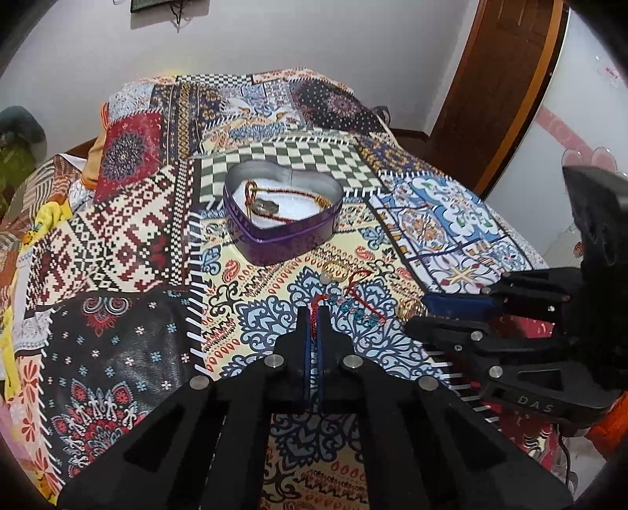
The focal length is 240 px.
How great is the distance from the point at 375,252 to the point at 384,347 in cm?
8.9

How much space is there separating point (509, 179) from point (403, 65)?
3.719 feet

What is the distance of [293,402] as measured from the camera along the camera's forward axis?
6.8 centimetres

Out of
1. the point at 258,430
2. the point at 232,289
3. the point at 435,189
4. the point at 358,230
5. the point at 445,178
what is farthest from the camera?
the point at 445,178

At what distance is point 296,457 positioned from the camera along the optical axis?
0.087 metres

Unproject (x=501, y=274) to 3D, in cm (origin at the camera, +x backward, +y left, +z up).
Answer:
(-13.8, -13.8, -1.6)

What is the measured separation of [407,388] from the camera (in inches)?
2.55

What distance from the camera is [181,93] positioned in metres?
0.420

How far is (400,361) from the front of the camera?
0.418 ft

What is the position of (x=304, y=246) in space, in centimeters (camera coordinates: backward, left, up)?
(-17.8, 0.8, 0.5)

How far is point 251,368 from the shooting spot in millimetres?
75

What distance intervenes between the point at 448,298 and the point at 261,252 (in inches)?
5.10

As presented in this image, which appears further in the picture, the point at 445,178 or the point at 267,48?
the point at 267,48

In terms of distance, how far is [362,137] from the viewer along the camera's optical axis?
353 millimetres

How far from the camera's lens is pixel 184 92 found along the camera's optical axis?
0.426 meters

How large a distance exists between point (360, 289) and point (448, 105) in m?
2.177

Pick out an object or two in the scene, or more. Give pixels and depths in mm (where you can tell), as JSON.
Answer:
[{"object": "red cord bracelet", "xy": [358, 280]}, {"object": "patchwork bedspread", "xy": [130, 220], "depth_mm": 176}]

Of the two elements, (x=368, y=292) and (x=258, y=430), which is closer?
(x=258, y=430)
